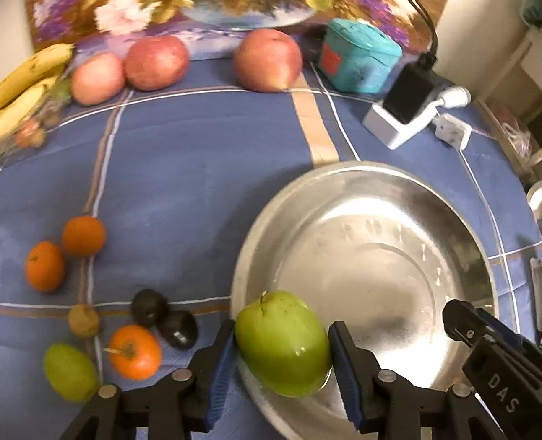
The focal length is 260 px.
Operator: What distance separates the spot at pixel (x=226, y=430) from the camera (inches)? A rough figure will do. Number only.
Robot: 5
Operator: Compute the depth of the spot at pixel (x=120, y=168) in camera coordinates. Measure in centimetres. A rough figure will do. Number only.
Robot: 21
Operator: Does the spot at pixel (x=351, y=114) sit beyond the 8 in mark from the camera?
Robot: Yes.
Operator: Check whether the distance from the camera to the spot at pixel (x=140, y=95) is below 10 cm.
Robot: No.
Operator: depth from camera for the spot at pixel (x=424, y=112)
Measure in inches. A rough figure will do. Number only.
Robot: 10
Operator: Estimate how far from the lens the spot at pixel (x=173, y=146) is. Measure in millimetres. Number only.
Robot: 220
